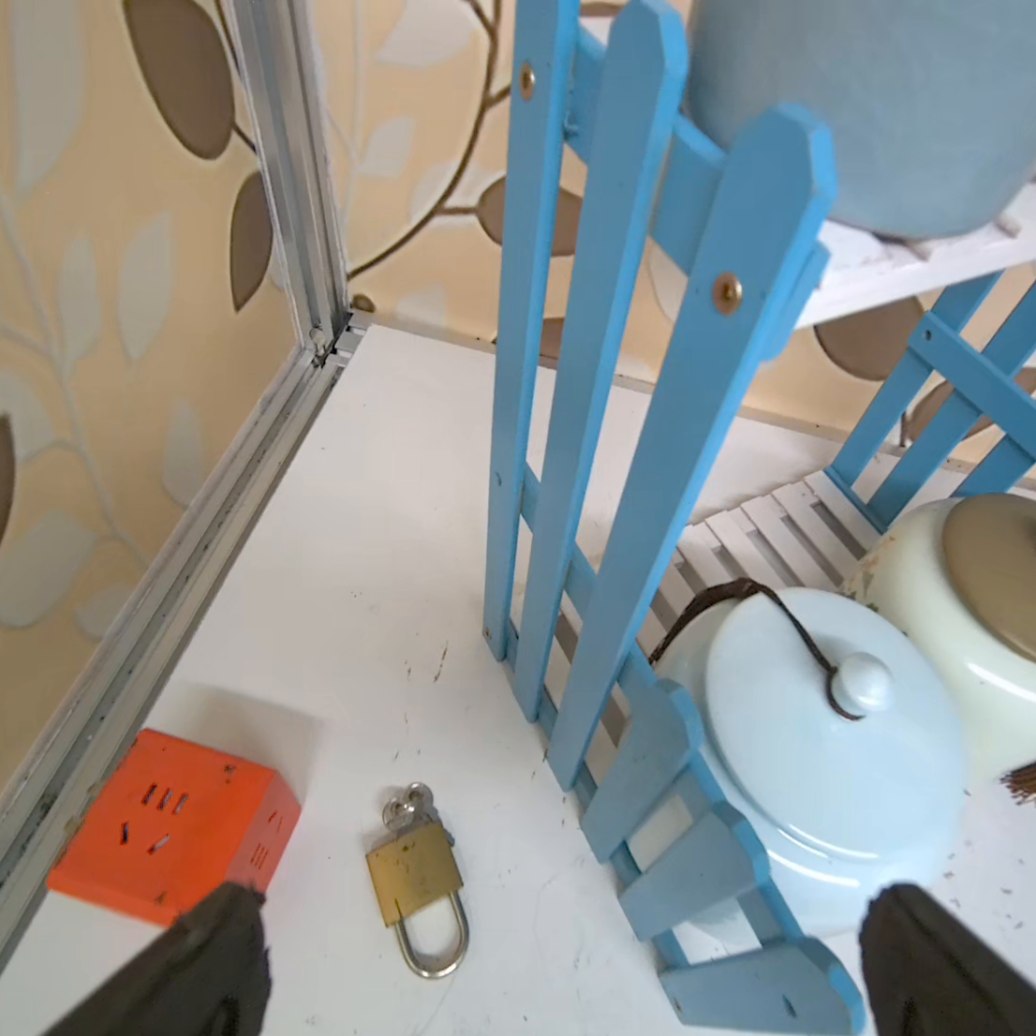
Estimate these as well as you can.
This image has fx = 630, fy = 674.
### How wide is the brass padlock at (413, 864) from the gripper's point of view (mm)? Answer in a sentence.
To fit around the brass padlock at (413, 864), the fingers should spread 37mm.

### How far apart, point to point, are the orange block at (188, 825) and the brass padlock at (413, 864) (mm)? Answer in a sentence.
The orange block at (188, 825) and the brass padlock at (413, 864) sit about 95mm from each other.

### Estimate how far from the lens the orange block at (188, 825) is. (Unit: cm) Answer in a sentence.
The distance from the camera to the orange block at (188, 825) is 23.9cm.

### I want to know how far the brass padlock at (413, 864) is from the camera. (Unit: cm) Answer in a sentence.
In camera coordinates, the brass padlock at (413, 864) has a depth of 28.7cm.

